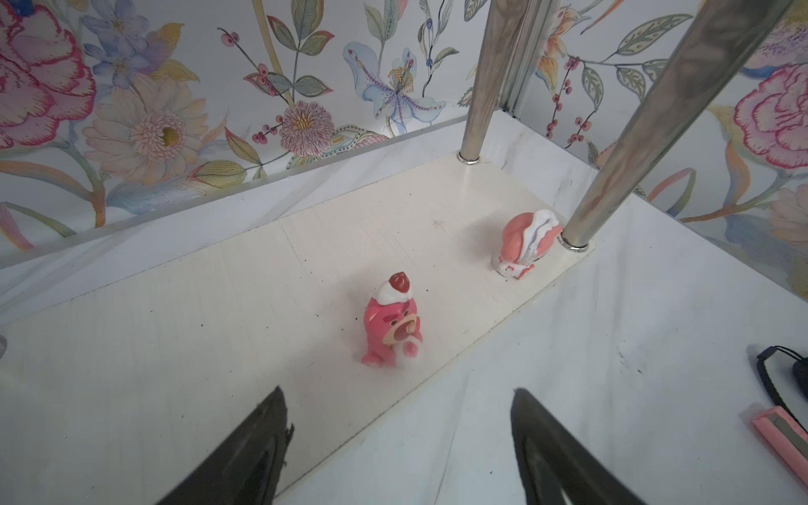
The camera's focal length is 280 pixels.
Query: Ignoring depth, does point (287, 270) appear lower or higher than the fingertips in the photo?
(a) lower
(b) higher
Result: b
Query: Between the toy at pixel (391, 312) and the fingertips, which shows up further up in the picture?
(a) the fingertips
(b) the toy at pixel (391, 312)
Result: b
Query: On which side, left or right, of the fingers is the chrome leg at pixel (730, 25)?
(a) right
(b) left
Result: a
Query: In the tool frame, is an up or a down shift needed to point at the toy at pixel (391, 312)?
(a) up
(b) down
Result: b
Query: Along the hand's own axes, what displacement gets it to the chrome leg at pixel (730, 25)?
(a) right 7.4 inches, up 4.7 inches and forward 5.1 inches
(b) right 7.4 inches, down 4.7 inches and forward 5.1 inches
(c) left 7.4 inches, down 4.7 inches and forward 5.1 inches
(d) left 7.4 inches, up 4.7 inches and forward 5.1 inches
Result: a
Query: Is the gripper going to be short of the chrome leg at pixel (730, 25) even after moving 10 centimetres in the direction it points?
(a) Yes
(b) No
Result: a
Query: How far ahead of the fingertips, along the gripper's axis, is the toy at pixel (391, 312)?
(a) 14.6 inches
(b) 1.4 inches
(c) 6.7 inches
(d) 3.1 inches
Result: d
